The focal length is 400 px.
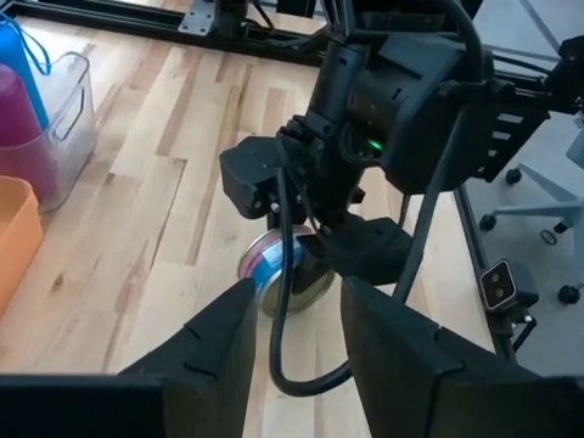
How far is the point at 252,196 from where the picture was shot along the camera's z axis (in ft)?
0.84

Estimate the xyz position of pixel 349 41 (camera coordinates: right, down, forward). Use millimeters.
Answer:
(34, -104, 235)

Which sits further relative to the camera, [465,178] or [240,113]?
[240,113]

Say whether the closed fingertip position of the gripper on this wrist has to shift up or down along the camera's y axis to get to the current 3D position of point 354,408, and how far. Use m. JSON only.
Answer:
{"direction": "down", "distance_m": 0.149}

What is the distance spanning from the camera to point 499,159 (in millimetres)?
811

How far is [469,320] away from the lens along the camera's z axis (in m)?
0.43

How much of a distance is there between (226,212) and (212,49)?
364 mm

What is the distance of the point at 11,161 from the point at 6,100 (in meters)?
0.05

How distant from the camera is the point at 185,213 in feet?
1.48

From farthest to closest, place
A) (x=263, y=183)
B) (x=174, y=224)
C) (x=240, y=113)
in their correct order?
1. (x=240, y=113)
2. (x=174, y=224)
3. (x=263, y=183)

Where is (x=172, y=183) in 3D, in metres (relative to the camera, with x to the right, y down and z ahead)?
(-0.147, -0.044, 0.474)

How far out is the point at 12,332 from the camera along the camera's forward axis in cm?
33.4

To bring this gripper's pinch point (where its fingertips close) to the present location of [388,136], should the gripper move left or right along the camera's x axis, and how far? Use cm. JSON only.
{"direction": "right", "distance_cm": 4.9}

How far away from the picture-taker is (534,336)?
1.42m

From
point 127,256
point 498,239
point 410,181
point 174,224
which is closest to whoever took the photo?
point 410,181

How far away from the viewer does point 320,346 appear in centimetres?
38.2

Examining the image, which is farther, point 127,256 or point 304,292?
point 127,256

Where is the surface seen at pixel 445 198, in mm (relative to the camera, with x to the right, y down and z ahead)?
(206, -27, 545)

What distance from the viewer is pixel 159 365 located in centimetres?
5.9

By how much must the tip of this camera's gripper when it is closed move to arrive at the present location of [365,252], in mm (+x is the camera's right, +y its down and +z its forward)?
(44, 2, 149)

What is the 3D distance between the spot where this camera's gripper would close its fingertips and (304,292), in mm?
252

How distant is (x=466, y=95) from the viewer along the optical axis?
0.641 feet

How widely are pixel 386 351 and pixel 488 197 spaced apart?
6.278ft

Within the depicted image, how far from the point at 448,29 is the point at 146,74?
496 mm

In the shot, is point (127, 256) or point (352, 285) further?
point (127, 256)

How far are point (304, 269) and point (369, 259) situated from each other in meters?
0.07

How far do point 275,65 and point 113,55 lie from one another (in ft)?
0.87
